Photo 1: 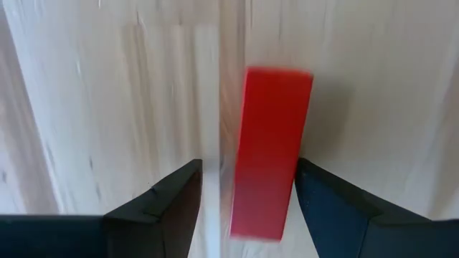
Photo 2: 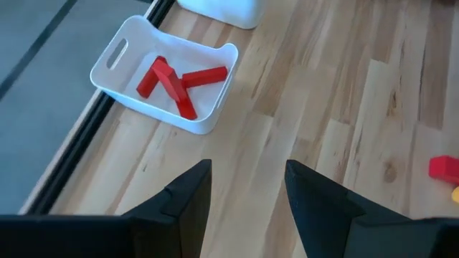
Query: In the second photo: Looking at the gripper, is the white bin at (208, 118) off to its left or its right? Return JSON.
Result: {"result": "left"}
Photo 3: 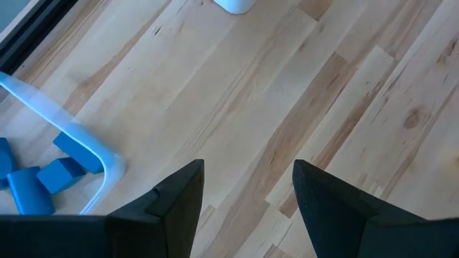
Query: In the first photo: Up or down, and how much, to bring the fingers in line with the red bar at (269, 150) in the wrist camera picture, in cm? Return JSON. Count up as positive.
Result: {"up_cm": 1.8}
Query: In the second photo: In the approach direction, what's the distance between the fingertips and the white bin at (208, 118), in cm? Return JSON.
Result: {"result_cm": 20.7}
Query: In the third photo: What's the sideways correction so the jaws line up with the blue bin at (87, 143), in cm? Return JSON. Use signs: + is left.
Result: {"left_cm": 16.2}
